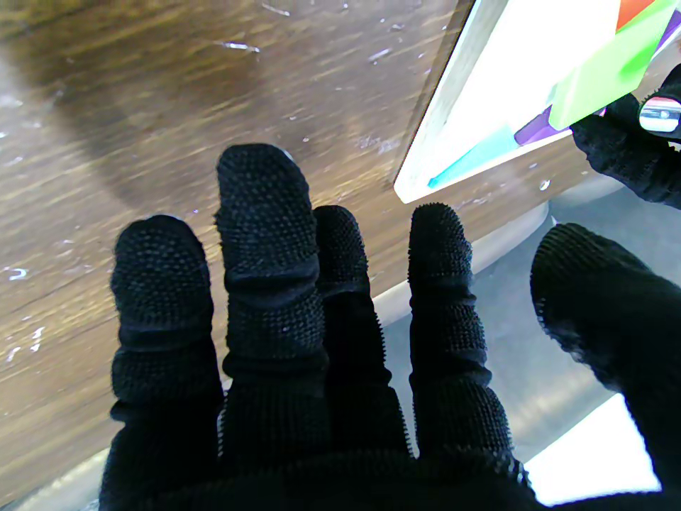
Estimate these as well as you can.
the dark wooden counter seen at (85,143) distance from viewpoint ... 9 cm
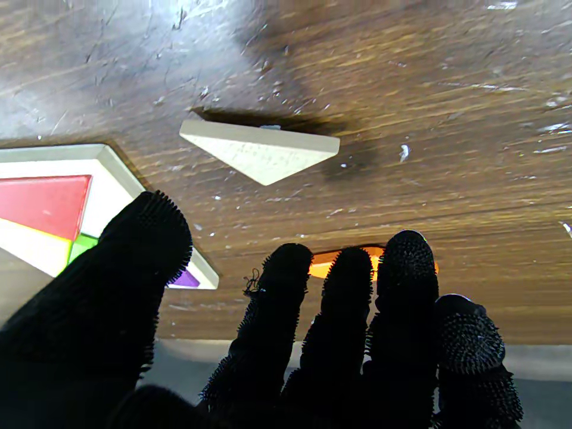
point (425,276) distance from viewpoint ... 10 cm
